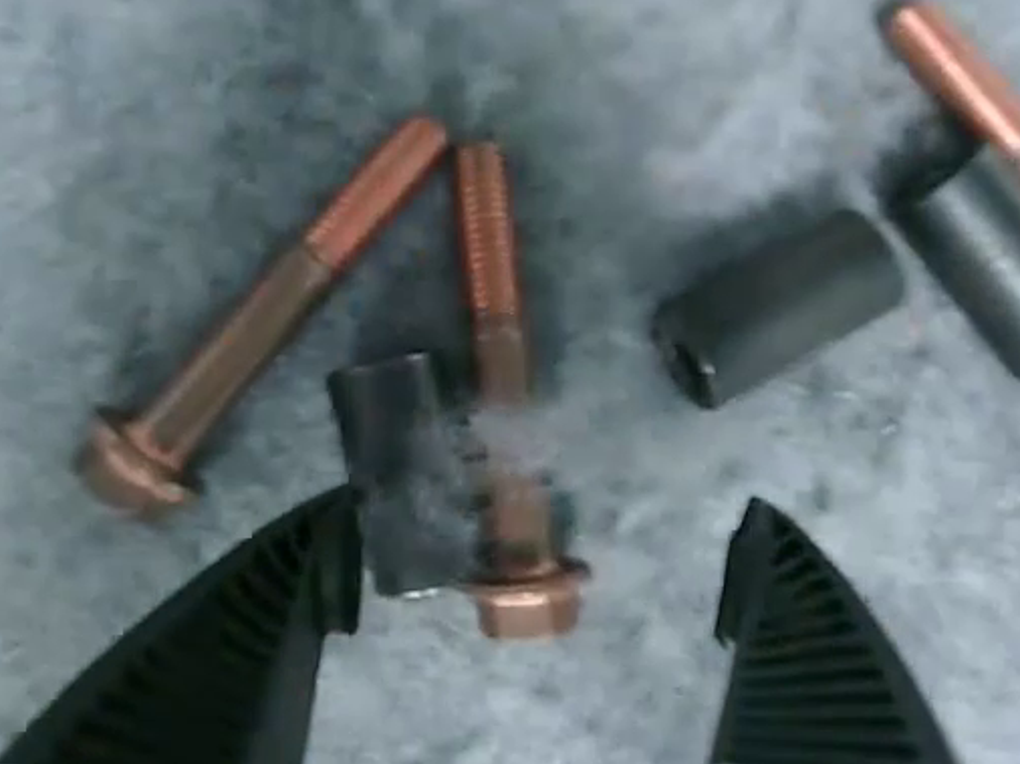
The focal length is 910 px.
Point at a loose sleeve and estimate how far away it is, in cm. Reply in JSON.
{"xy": [777, 307], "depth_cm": 13.7}
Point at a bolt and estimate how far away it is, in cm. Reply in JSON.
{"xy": [488, 293], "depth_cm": 14.1}
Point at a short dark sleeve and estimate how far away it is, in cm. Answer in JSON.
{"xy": [398, 468], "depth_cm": 13.5}
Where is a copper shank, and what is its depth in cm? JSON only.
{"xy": [948, 63], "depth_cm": 14.5}
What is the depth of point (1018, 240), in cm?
13.9
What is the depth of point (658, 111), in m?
0.149
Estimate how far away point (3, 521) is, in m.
0.143
